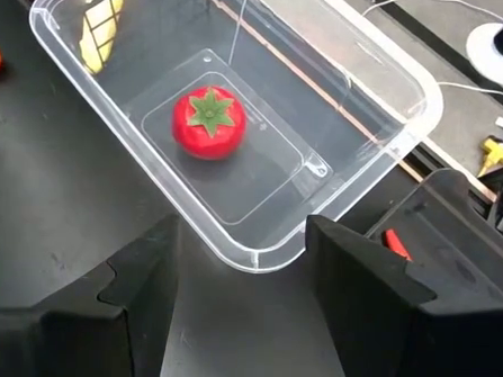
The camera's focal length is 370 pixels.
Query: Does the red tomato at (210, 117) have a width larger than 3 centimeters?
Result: Yes.
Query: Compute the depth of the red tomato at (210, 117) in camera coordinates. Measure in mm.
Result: 328
